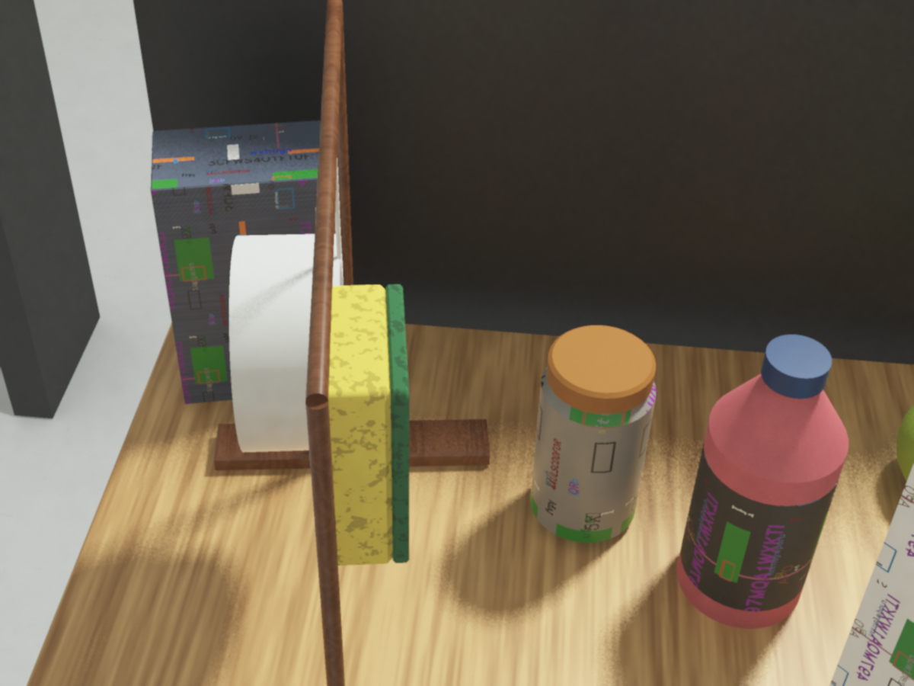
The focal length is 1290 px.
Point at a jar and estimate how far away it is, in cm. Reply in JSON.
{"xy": [592, 433], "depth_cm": 65.3}
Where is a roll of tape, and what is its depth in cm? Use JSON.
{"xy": [271, 338], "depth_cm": 56.1}
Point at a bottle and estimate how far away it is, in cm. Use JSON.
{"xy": [763, 489], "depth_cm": 60.8}
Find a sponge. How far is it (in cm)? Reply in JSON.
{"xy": [369, 424], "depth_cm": 42.0}
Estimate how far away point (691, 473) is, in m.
0.759
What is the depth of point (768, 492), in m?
0.608
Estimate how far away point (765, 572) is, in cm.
64.5
